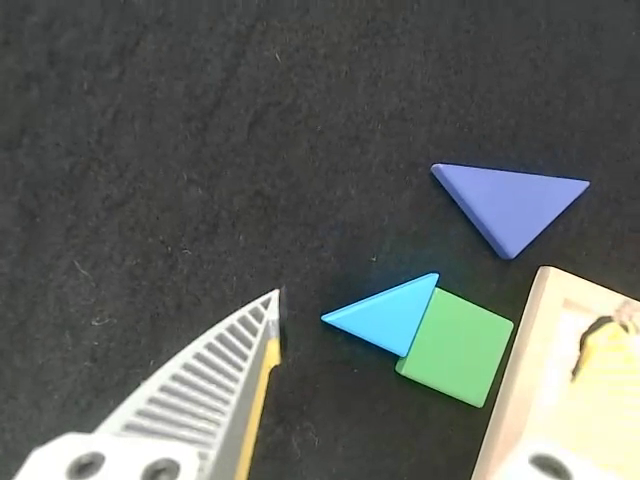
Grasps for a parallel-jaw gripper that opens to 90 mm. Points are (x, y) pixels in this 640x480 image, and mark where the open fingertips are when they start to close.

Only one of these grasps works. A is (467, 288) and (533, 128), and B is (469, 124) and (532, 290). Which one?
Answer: B

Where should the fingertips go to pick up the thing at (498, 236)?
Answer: [[499, 286], [510, 146]]

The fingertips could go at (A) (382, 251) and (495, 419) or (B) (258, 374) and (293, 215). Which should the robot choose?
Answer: A

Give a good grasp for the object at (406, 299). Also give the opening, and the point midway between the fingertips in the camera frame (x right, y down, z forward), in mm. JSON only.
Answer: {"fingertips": [[401, 403], [433, 249]], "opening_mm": 59, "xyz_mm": [41, 35, 173]}

